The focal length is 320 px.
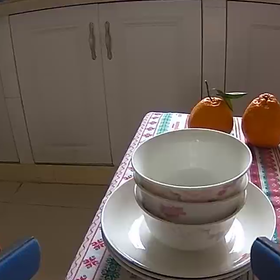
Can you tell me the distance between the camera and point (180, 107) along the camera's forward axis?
123.3 centimetres

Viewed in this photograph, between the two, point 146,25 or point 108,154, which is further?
point 108,154

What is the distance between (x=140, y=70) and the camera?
119.3 centimetres

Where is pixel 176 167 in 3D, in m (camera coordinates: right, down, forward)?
(0.036, 0.028, 0.324)

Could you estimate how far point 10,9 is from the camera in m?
1.122

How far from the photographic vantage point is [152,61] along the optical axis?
1.170 metres

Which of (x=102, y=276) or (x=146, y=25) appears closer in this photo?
(x=102, y=276)

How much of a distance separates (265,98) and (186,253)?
0.325m

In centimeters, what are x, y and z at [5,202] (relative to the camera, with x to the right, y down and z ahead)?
(-60.9, 27.7, 136.1)

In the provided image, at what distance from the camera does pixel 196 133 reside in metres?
0.335

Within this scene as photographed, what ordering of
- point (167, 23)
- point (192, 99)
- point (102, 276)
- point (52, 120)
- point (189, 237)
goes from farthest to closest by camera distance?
point (52, 120)
point (192, 99)
point (167, 23)
point (102, 276)
point (189, 237)

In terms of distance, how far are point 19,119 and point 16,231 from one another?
0.480 m

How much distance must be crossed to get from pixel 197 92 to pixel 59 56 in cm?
54.5

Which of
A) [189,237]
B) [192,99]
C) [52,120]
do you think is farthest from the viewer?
[52,120]

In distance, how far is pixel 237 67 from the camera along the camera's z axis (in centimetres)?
113.4

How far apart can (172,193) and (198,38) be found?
3.160 feet

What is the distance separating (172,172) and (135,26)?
0.913 m

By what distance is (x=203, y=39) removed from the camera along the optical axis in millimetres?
1108

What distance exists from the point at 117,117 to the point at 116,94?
9.3cm

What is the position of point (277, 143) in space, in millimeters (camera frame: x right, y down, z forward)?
(237, 4, 524)

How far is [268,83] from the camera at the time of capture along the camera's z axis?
3.738ft

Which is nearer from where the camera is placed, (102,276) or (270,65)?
(102,276)

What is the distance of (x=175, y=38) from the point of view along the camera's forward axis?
1.121 meters
